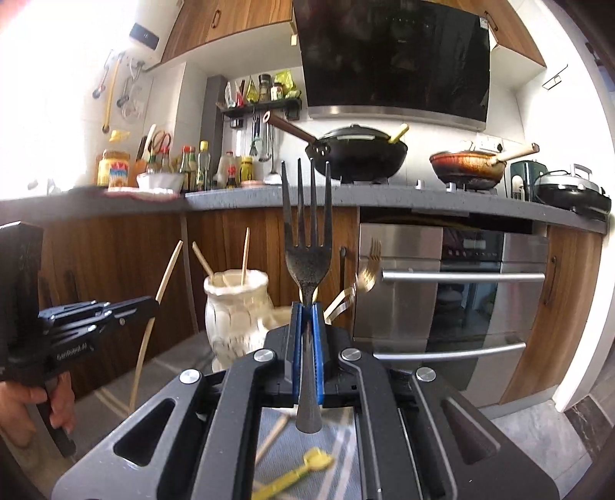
Of the two, point column 343, row 324 and point column 134, row 320, the farther is point column 343, row 324.
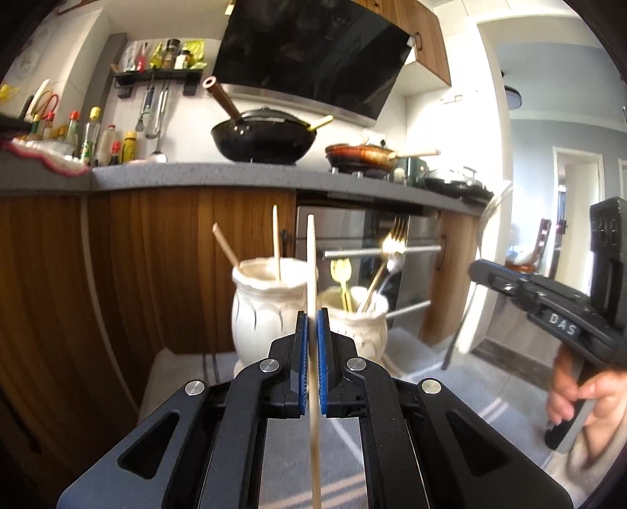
Of the two, point column 357, row 328 and point column 323, row 340, the farther is point column 357, row 328.
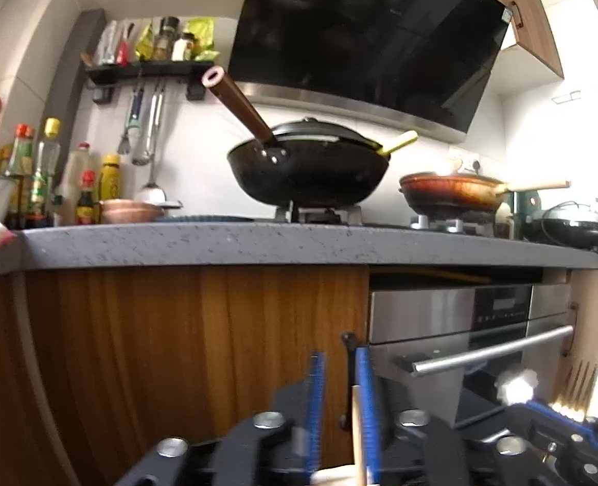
Of the two, point column 265, row 136 and point column 221, row 350, the farther is point column 265, row 136.
